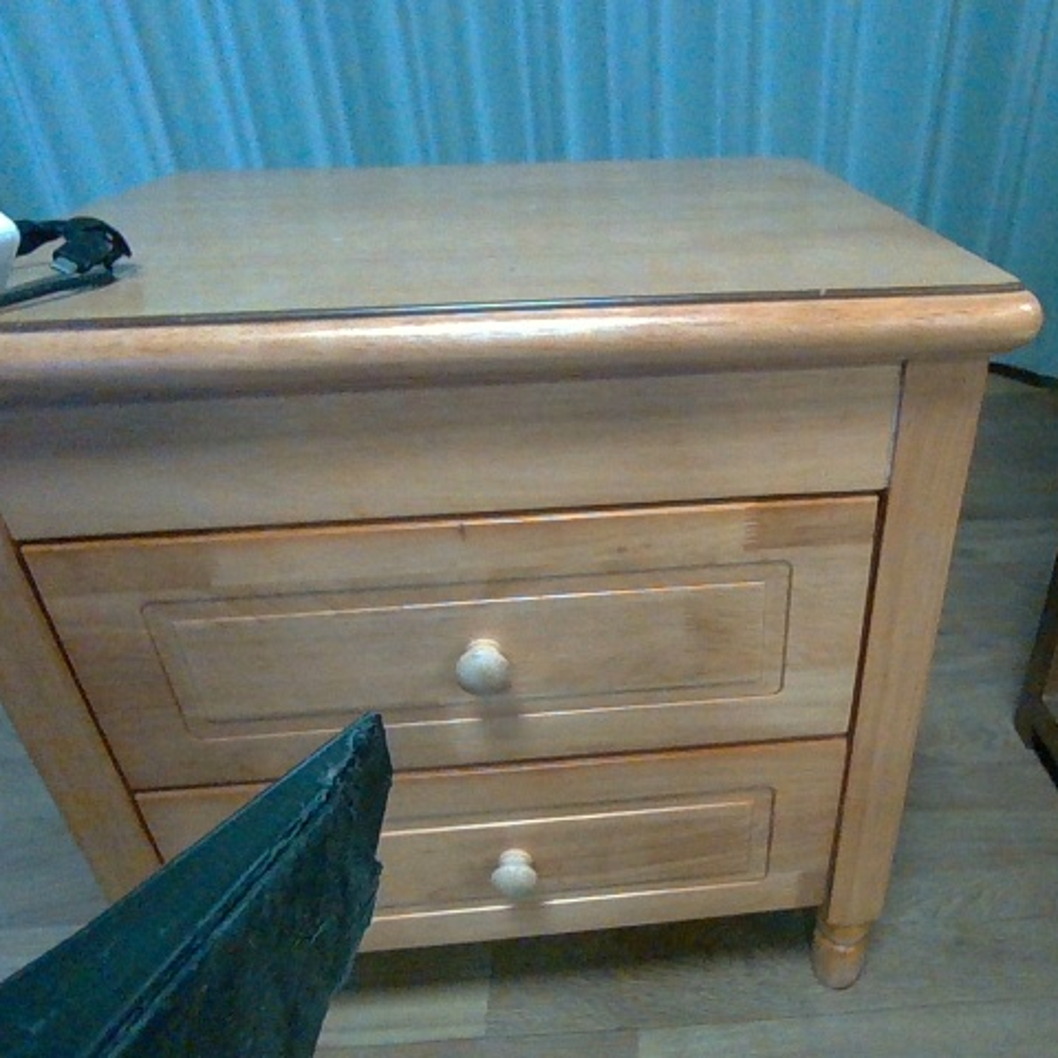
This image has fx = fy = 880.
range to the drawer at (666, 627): 426 millimetres.
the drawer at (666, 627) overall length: 374 millimetres.
